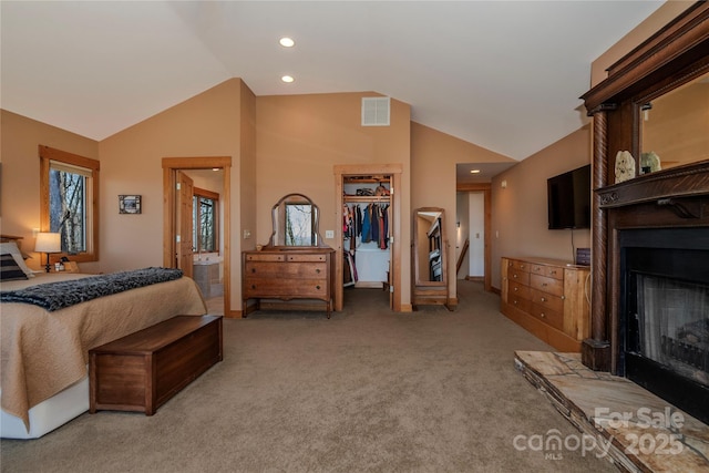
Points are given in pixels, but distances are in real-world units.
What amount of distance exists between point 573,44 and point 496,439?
2.85 meters

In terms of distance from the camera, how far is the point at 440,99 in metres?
4.00

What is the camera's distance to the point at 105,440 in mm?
1604

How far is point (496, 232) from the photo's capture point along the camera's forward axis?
5.72 m

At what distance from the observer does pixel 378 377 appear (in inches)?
91.7

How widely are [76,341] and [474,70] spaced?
3.90 m

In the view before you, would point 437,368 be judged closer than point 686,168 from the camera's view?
No

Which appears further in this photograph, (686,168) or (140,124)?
(140,124)

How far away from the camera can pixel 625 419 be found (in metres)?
1.55

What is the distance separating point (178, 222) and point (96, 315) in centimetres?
270

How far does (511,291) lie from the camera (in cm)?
395

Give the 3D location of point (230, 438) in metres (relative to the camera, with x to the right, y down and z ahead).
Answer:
(-0.66, 1.07, 1.62)

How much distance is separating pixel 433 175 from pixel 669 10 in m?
3.22

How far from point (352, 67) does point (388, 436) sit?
150 inches

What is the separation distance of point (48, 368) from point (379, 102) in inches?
170

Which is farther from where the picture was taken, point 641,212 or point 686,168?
point 641,212

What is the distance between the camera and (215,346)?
2.53 metres

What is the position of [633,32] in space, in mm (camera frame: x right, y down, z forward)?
(1906, -1395, 2092)

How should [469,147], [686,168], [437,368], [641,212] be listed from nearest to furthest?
[686,168] → [641,212] → [437,368] → [469,147]

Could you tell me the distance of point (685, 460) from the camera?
128cm

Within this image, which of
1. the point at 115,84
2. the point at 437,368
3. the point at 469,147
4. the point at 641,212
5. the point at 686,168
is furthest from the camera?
the point at 469,147

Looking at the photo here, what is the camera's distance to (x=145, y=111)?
163 inches

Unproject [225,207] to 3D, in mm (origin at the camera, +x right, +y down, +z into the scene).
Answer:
(-1713, -382, 4059)
